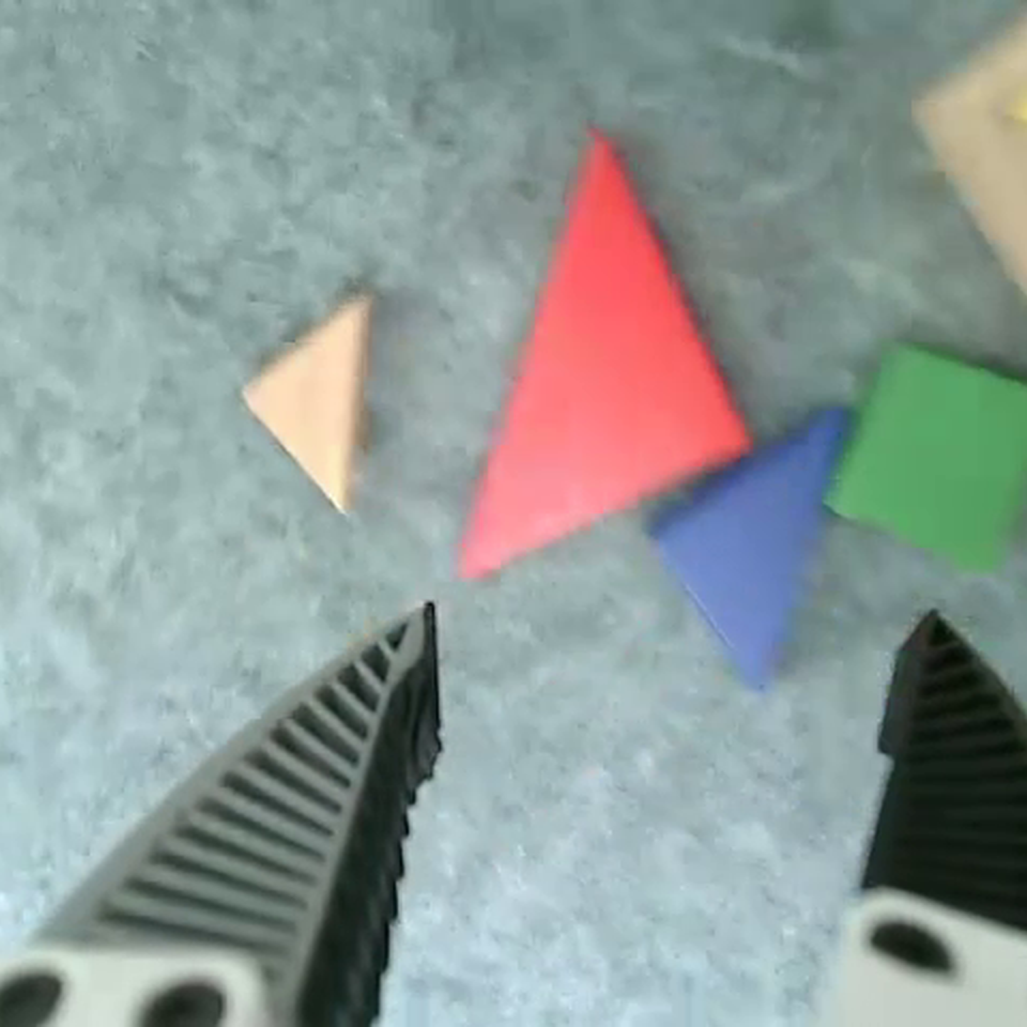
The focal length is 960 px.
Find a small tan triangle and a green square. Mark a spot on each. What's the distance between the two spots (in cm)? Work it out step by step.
Small tan triangle: pixel (304, 396), depth ≈ 20.2 cm
Green square: pixel (955, 439), depth ≈ 19.3 cm
Offset across the image ≈ 13.3 cm
Depth offset = 20.2 - 19.3 = 0.9 cm
Straight-line distance = √(offset across the image² + depth offset²) = √(13.3² + 0.9²) = 13.3 cm
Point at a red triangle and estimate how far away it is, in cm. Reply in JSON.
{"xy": [617, 411], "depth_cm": 19.8}
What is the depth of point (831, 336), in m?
0.197
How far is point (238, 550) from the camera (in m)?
0.224
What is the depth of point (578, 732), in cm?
23.4
